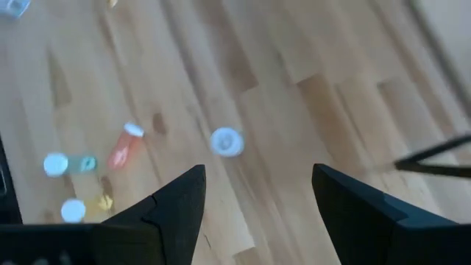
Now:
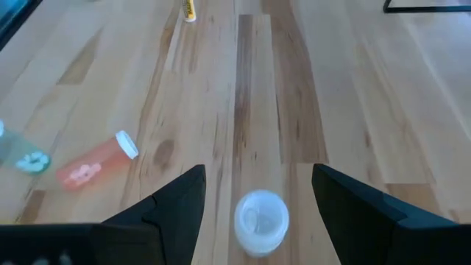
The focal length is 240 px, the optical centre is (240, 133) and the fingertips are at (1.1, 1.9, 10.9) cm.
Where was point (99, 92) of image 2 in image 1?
[89, 101]
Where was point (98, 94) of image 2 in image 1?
[90, 103]
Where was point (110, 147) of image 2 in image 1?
[125, 136]
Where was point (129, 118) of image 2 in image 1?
[122, 111]
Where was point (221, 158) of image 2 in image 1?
[193, 110]
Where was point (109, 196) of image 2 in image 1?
[142, 162]
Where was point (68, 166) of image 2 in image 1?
[111, 156]
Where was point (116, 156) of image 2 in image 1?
[132, 139]
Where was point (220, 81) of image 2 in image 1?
[167, 54]
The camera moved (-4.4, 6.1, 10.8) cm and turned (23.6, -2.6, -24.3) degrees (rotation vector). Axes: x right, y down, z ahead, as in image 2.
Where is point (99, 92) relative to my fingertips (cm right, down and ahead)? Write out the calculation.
Match in image 1: (89, 101)
Lens distortion: small
Without the rotation = (89, 101) rotated by (-23.6, 2.6, 24.3) degrees = (111, 142)
Shift in y = 142 - 92 = 50 px
Pixels from centre = 142 - 133 = 9 px
Depth = (focal length * move down - pixels from centre * move ahead) / shift = (240 * 6.1 - 9 * 10.8) / 50 = (1464 - 97.2) / 50 = 1366.8 / 50 = 27.3 cm
Right of the camera: about -16.3 cm
Down from the camera: about -4.7 cm
From the fingertips = (right, down, depth) - fingertips = (-16.3, -4.7, 27.3) - (1.1, 1.9, 10.9) = (-17.4, -6.6, 16.4) cm
Would closing now pinch that exact spot? no
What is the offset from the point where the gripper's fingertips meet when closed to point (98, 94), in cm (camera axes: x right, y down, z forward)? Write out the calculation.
Match in image 1: (90, 103)
Lens distortion: small
Without the rotation = (90, 103) rotated by (-23.6, 2.6, 24.3) degrees = (111, 144)
Shift in y = 144 - 94 = 50 px
Pixels from centre = 144 - 133 = 11 px
Depth = (focal length * move down - pixels from centre * move ahead) / shift = (240 * 6.1 - 11 * 10.8) / 50 = (1464 - 118.8) / 50 = 1345.2 / 50 = 26.9 cm
Right of the camera: about -16.2 cm
Down from the camera: about -4.4 cm
From the fingertips = (right, down, depth) - fingertips = (-16.2, -4.4, 26.9) - (1.1, 1.9, 10.9) = (-17.3, -6.3, 16.0) cm
Would closing now pinch that exact spot? no
